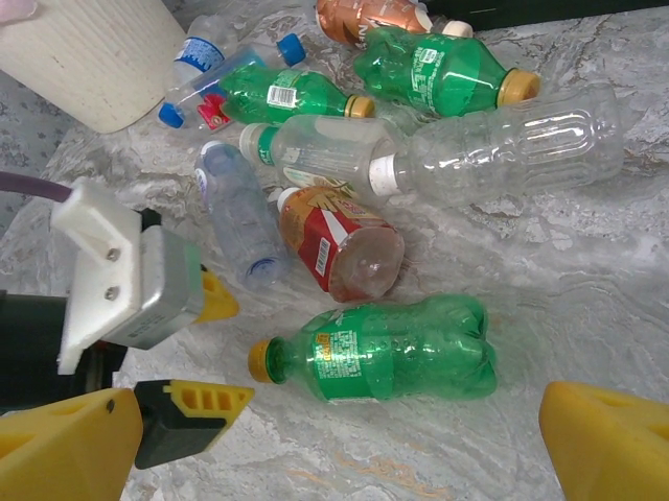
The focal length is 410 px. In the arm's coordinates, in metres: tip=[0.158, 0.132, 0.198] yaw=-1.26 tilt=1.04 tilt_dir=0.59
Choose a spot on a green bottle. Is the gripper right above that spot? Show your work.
Green bottle: at (387, 350)
Going straight down, the gripper lands at: (479, 454)
Gap right in the image ~ -0.032 m
Gap up in the image ~ 0.051 m
Image right, in the arm's axes = (cos(yaw), sin(yaw)) = (cos(-1.26), sin(-1.26)) = (0.306, -0.952)
Image up, in the arm's axes = (-sin(yaw), cos(yaw)) = (0.952, 0.306)
Move = gap right * image right + gap up * image up = -0.032 * (0.306, -0.952) + 0.051 * (0.952, 0.306) = (0.039, 0.046) m
Goal = tip + move = (0.158, 0.132) + (0.039, 0.046) = (0.197, 0.178) m
Length of the move = sqrt(0.039**2 + 0.046**2) = 0.060 m
Lined up (within 0.02 m)? 0.060 >= 0.02, so no
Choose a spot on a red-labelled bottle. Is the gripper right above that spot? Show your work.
Red-labelled bottle: at (340, 245)
Going straight down, the gripper lands at: (479, 454)
Gap right in the image ~ -0.052 m
Gap up in the image ~ 0.117 m
Image right, in the arm's axes = (cos(yaw), sin(yaw)) = (cos(-1.26), sin(-1.26)) = (0.306, -0.952)
Image up, in the arm's axes = (-sin(yaw), cos(yaw)) = (0.952, 0.306)
Move = gap right * image right + gap up * image up = -0.052 * (0.306, -0.952) + 0.117 * (0.952, 0.306) = (0.095, 0.085) m
Goal = tip + move = (0.158, 0.132) + (0.095, 0.085) = (0.253, 0.217) m
Length of the move = sqrt(0.095**2 + 0.085**2) = 0.127 m
Lined up (within 0.02 m)? 0.127 >= 0.02, so no
